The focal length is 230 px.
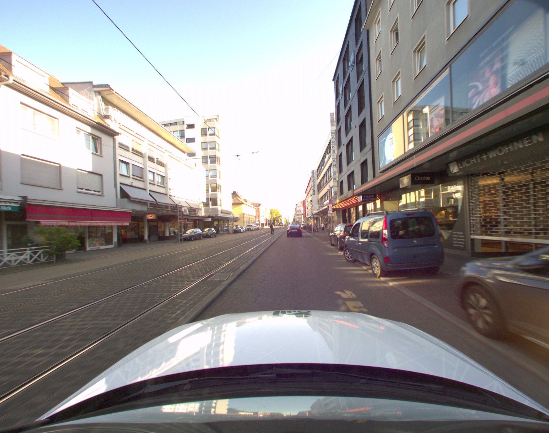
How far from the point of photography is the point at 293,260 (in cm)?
946

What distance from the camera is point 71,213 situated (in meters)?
16.7

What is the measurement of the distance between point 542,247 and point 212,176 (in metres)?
55.5

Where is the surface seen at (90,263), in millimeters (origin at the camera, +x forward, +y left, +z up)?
(12629, 9485, -2403)

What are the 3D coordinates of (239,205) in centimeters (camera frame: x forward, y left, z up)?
(7849, 1132, 342)

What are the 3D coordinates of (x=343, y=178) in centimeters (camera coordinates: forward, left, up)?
(2727, -837, 442)

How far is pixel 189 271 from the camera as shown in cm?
779

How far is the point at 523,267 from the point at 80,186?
81.5ft

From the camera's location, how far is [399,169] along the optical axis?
9853 millimetres

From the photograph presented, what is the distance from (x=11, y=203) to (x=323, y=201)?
4236 cm

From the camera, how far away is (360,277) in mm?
6265

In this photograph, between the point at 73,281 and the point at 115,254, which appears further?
the point at 115,254

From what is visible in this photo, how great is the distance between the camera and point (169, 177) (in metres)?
33.3

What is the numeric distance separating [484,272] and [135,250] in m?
21.7

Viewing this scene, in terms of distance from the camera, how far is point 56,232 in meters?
13.3

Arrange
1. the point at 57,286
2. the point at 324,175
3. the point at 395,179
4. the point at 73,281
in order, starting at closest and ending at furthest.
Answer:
1. the point at 57,286
2. the point at 73,281
3. the point at 395,179
4. the point at 324,175

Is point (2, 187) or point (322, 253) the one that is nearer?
point (322, 253)

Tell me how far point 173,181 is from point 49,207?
19610mm

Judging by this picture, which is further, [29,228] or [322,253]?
[29,228]

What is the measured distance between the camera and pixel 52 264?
12555mm

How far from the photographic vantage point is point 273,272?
7287mm

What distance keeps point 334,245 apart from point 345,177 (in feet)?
43.6

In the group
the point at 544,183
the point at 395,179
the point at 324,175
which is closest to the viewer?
the point at 544,183
